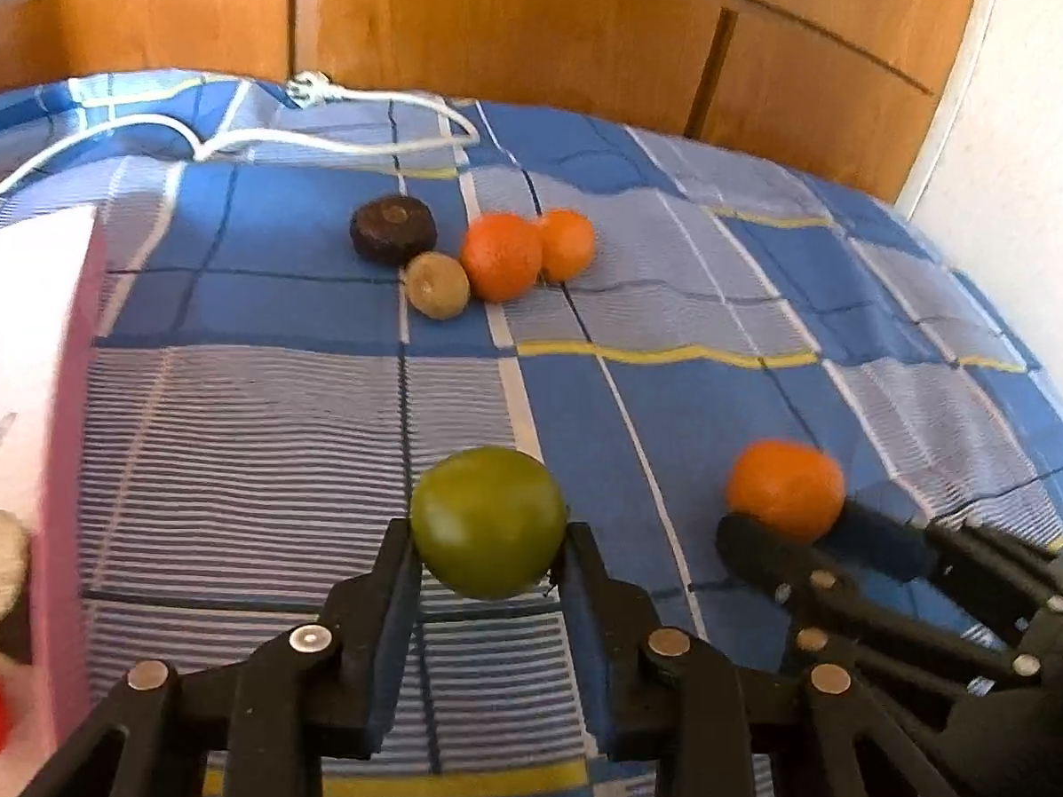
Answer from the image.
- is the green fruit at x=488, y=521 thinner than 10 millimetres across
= No.
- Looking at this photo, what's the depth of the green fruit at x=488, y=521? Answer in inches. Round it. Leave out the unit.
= 4
